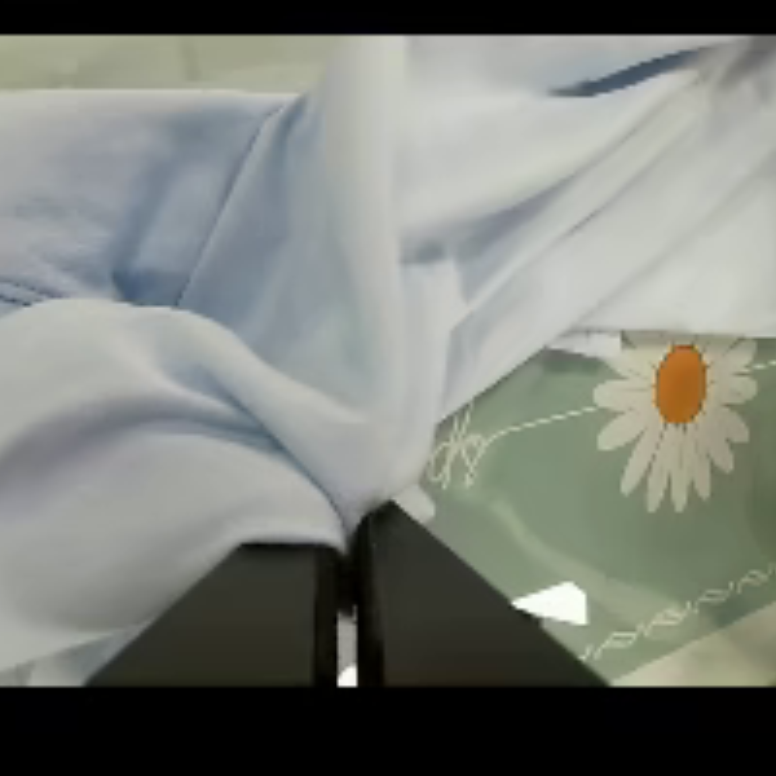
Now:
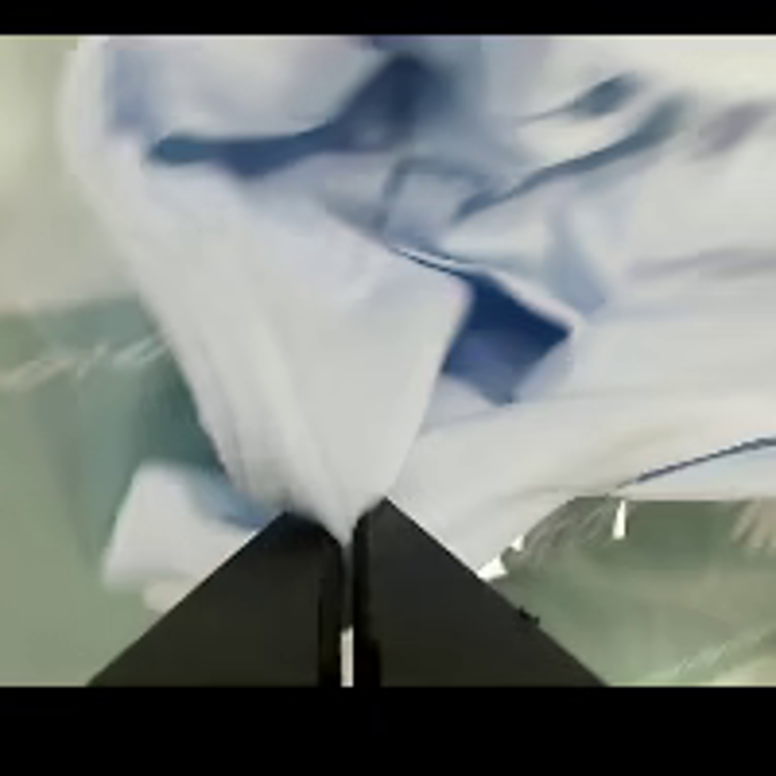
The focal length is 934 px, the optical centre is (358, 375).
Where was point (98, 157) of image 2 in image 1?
out of view
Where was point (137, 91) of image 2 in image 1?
out of view
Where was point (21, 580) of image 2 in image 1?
out of view
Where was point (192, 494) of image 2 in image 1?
out of view
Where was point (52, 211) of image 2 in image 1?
out of view
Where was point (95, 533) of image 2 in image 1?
out of view
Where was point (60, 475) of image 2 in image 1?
out of view
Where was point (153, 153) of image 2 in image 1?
out of view
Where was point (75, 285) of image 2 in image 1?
out of view
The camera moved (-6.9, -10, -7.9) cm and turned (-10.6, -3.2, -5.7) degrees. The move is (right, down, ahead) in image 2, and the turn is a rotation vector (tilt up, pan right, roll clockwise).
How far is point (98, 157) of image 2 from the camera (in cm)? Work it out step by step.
In image 1: out of view, so can't triangulate
Depth ≈ 27.5 cm
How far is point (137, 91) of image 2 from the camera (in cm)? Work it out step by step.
In image 1: out of view, so can't triangulate
Depth ≈ 27.3 cm
